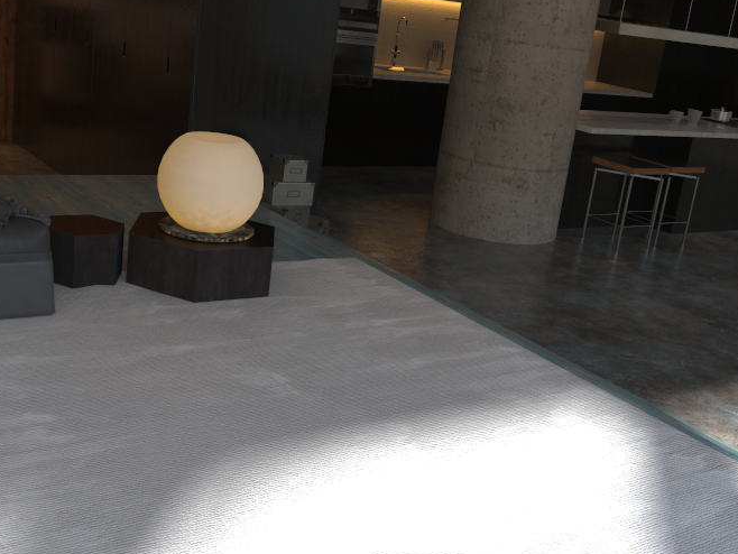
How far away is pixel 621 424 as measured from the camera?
11.7ft

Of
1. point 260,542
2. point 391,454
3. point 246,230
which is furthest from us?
point 246,230

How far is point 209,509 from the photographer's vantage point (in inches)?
105

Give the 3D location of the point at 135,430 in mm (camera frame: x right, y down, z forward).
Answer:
(-710, 465, 3044)

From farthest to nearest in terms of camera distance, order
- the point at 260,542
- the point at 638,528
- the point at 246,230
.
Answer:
the point at 246,230 > the point at 638,528 > the point at 260,542

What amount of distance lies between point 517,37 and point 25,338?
4926mm

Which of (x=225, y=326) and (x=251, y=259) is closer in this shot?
(x=225, y=326)

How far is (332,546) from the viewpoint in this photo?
8.41ft

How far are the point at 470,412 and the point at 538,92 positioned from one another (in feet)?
15.0

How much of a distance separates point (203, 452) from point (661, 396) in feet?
9.70

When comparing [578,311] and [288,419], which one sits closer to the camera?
[288,419]

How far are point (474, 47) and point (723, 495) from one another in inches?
203

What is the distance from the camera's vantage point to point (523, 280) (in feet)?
22.6

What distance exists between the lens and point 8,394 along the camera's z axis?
10.4ft

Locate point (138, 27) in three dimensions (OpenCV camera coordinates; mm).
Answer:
(-1539, -1668, 6684)

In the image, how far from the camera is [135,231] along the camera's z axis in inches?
169

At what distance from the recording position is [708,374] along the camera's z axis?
5557 millimetres

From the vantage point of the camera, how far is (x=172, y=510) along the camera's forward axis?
263cm

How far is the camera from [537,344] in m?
5.19

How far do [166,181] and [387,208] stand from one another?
441 centimetres

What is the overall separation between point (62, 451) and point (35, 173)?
5.68m

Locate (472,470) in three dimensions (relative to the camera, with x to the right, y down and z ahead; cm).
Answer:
(32, 60, 307)

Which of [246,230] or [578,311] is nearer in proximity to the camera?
[246,230]
